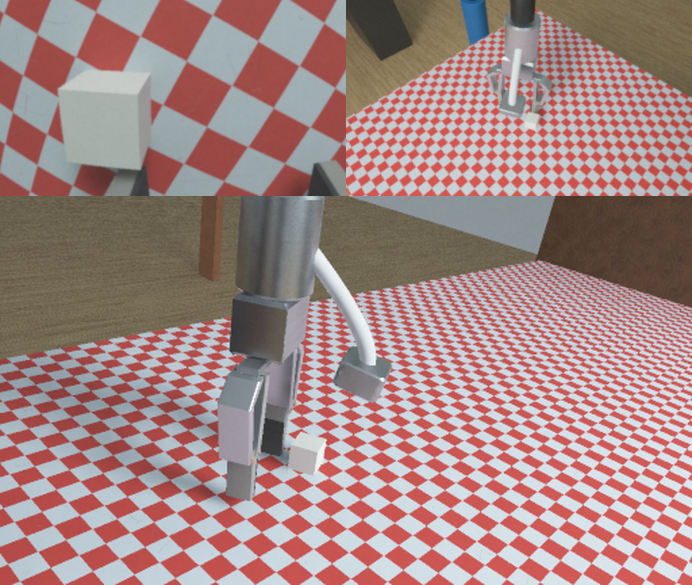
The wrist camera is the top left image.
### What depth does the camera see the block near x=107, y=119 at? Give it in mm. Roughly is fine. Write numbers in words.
ninety-two millimetres

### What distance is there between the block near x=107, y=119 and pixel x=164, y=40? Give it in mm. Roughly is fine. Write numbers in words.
thirty-eight millimetres

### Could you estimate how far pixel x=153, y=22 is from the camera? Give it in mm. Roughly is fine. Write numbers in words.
one hundred seven millimetres

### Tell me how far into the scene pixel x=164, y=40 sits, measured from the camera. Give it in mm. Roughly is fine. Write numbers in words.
one hundred nine millimetres

